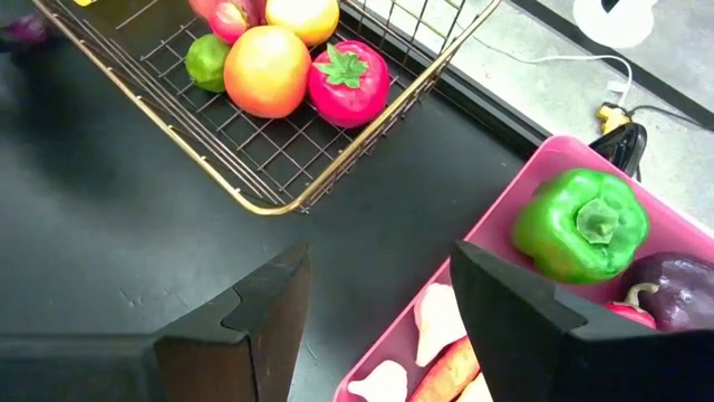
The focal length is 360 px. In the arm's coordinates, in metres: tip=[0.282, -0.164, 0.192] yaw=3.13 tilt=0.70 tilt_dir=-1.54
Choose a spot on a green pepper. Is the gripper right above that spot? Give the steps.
Green pepper: pixel (581, 227)
Where the gripper would land: (376, 302)
Gap right in the image ≈ 0.135 m
Gap up in the image ≈ 0.043 m
Image right, in the arm's axes = (cos(yaw), sin(yaw)) = (cos(3.13), sin(3.13)) = (-1.000, 0.012)
Image up, in the arm's axes = (-sin(yaw), cos(yaw)) = (-0.012, -1.000)
Move = gap right * image right + gap up * image up = 0.135 * (-1.000, 0.012) + 0.043 * (-0.012, -1.000) = (-0.136, -0.041) m
Target = tip + move = (0.282, -0.164) + (-0.136, -0.041) = (0.146, -0.205) m
Distance to move = sqrt((-0.136)^2 + (-0.041)^2) = 0.142 m
Lined up (within 0.02 m)? 0.142 >= 0.02, so no
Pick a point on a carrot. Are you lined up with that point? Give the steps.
Carrot: pixel (452, 373)
Where the gripper would land: (376, 302)
Gap right in the image ≈ 0.053 m
Gap up in the image ≈ -0.050 m
Image right, in the arm's axes = (cos(yaw), sin(yaw)) = (cos(3.13), sin(3.13)) = (-1.000, 0.012)
Image up, in the arm's axes = (-sin(yaw), cos(yaw)) = (-0.012, -1.000)
Move = gap right * image right + gap up * image up = 0.053 * (-1.000, 0.012) + (-0.050) * (-0.012, -1.000) = (-0.052, 0.051) m
Target = tip + move = (0.282, -0.164) + (-0.052, 0.051) = (0.230, -0.113) m
Distance to move = sqrt((-0.052)^2 + 0.051^2) = 0.073 m
Lined up (within 0.02 m)? 0.073 >= 0.02, so no
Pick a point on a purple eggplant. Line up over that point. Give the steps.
Purple eggplant: pixel (681, 306)
Where the gripper would land: (376, 302)
Gap right in the image ≈ 0.202 m
Gap up in the image ≈ -0.007 m
Image right, in the arm's axes = (cos(yaw), sin(yaw)) = (cos(3.13), sin(3.13)) = (-1.000, 0.012)
Image up, in the arm's axes = (-sin(yaw), cos(yaw)) = (-0.012, -1.000)
Move = gap right * image right + gap up * image up = 0.202 * (-1.000, 0.012) + (-0.007) * (-0.012, -1.000) = (-0.202, 0.009) m
Target = tip + move = (0.282, -0.164) + (-0.202, 0.009) = (0.080, -0.155) m
Distance to move = sqrt((-0.202)^2 + 0.009^2) = 0.202 m
Already lined up (within 0.02 m)? 0.202 >= 0.02, so no
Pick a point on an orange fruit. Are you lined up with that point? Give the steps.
Orange fruit: pixel (266, 68)
Where the gripper would land: (376, 302)
Gap right in the image ≈ -0.084 m
Gap up in the image ≈ 0.170 m
Image right, in the arm's axes = (cos(yaw), sin(yaw)) = (cos(3.13), sin(3.13)) = (-1.000, 0.012)
Image up, in the arm's axes = (-sin(yaw), cos(yaw)) = (-0.012, -1.000)
Move = gap right * image right + gap up * image up = -0.084 * (-1.000, 0.012) + 0.170 * (-0.012, -1.000) = (0.082, -0.171) m
Target = tip + move = (0.282, -0.164) + (0.082, -0.171) = (0.364, -0.335) m
Distance to move = sqrt(0.082^2 + (-0.171)^2) = 0.190 m
Lined up (within 0.02 m)? 0.190 >= 0.02, so no
